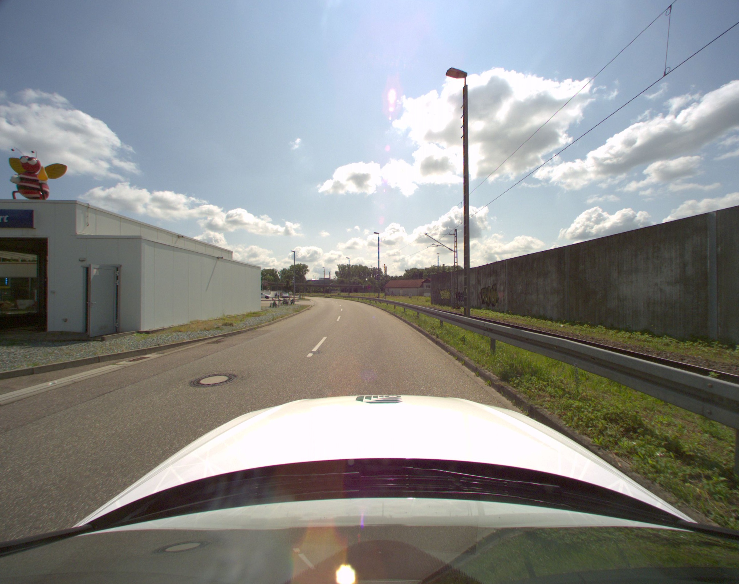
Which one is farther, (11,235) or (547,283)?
(547,283)

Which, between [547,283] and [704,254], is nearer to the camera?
[704,254]

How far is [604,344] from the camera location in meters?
8.70

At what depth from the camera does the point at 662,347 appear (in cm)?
791

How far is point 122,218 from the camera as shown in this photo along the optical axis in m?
11.2

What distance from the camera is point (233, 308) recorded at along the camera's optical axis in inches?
644

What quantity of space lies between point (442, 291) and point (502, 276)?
13.6 metres

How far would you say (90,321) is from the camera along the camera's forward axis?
31.5 ft

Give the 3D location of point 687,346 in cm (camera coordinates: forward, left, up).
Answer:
(825, -934, -167)

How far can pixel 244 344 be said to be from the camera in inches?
337

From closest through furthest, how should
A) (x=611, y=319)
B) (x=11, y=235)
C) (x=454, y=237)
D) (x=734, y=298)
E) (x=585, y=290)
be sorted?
(x=734, y=298) → (x=11, y=235) → (x=611, y=319) → (x=585, y=290) → (x=454, y=237)

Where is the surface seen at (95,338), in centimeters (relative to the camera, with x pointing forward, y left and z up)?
(836, 845, -142)

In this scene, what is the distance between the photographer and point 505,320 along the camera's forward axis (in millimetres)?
16160

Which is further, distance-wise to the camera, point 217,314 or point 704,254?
point 217,314

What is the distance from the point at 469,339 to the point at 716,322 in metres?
8.13

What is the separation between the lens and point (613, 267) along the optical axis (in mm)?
11867

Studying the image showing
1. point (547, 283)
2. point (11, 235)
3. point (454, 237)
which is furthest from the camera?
point (454, 237)

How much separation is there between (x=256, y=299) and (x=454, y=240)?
61.0ft

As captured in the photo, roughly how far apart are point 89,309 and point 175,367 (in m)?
5.13

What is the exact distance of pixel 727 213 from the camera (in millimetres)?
8157

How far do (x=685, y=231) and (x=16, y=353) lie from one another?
19.3 meters

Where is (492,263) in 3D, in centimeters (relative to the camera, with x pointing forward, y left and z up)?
(2310, -986, 220)

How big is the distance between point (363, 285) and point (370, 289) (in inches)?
265
